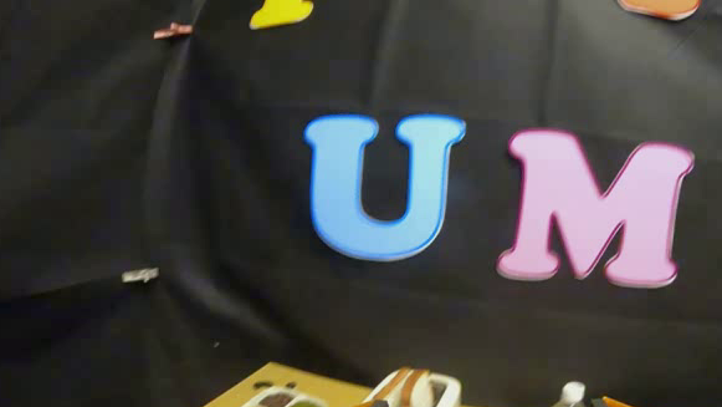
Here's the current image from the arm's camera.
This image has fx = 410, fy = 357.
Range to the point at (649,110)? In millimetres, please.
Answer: ~563 millimetres
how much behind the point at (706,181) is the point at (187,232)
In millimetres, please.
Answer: ~526 millimetres
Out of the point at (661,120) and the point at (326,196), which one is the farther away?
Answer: the point at (326,196)
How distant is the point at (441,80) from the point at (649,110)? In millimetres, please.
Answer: ~383 millimetres
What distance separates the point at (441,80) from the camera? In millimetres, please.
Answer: ~720 millimetres
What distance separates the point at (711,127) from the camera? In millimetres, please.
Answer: ~512 millimetres
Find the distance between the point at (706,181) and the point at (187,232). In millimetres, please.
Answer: ~1204 millimetres
